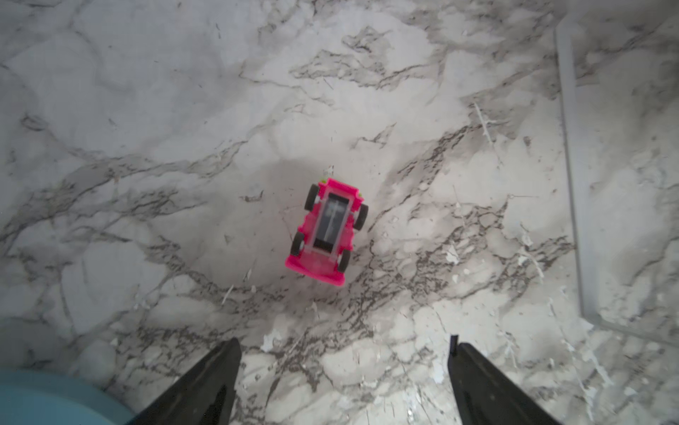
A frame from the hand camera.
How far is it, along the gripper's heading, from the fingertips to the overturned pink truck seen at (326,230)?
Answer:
3.9 cm.
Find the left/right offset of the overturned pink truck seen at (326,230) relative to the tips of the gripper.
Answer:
Left by 0.8 cm.
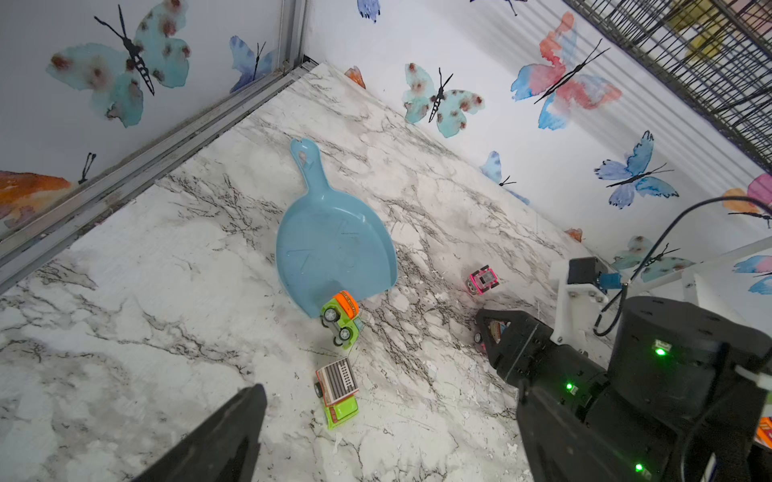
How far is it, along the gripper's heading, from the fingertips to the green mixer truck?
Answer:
14.6 cm.
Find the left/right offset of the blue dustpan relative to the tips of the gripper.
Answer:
Left by 6.7 cm.
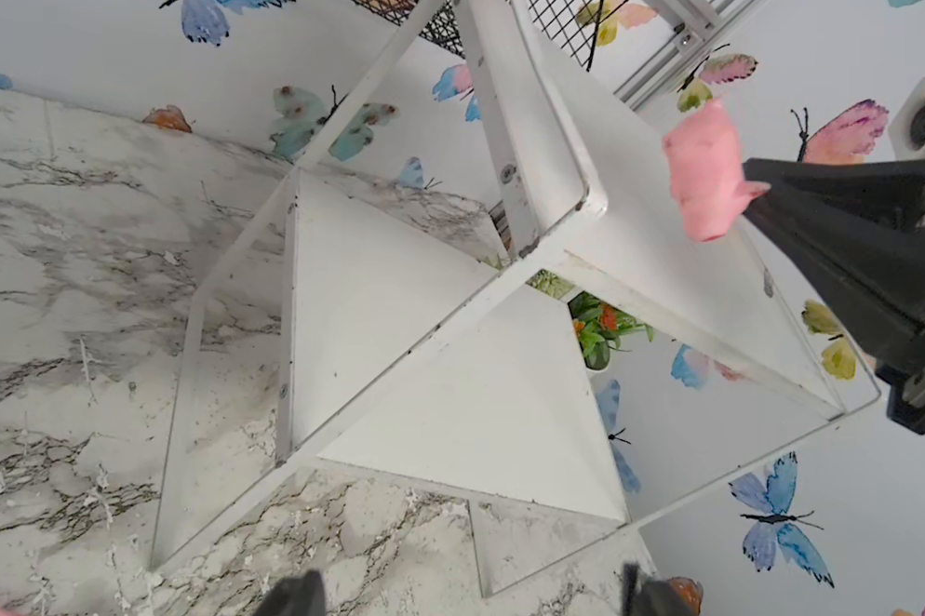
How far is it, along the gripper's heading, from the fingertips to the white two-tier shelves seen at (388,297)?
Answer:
30.2 cm.
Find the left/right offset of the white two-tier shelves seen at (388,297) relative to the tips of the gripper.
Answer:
Left by 5.4 cm.
